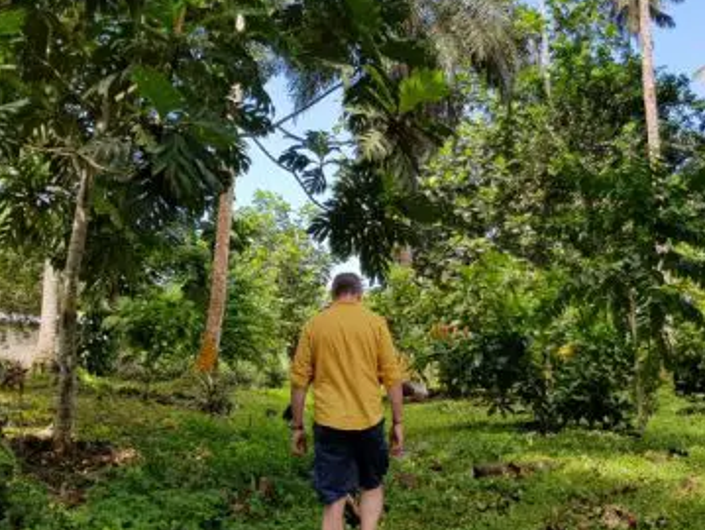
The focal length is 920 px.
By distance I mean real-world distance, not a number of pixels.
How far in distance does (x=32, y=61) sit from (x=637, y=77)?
21.5 meters

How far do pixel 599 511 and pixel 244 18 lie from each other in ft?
13.6

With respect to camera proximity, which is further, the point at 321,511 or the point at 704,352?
the point at 704,352

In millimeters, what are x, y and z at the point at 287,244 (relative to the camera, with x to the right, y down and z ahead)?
(-1760, -595, 25753)

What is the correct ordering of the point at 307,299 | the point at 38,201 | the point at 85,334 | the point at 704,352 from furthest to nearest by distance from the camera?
the point at 307,299, the point at 85,334, the point at 704,352, the point at 38,201

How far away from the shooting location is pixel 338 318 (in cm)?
552

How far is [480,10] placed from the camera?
25.3 m

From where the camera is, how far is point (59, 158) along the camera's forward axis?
321 inches

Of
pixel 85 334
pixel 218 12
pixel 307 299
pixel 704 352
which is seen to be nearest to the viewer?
pixel 218 12

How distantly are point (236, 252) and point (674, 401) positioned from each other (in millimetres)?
10012

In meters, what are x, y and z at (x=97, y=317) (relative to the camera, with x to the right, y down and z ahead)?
(-4.25, 0.84, 15.98)

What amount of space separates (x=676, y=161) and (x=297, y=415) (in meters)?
23.2

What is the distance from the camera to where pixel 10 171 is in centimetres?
839

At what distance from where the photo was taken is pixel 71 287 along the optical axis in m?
7.65

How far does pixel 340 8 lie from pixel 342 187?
1251 millimetres

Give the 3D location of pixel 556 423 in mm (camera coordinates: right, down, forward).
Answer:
(2433, 1869, 10964)

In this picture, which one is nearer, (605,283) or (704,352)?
(605,283)

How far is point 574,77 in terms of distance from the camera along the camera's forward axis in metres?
21.8

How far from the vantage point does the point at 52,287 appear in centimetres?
1803

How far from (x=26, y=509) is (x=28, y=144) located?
8.10ft

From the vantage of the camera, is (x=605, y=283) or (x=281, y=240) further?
(x=281, y=240)

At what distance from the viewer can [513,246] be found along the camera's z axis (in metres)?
20.9

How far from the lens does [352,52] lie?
6249 millimetres
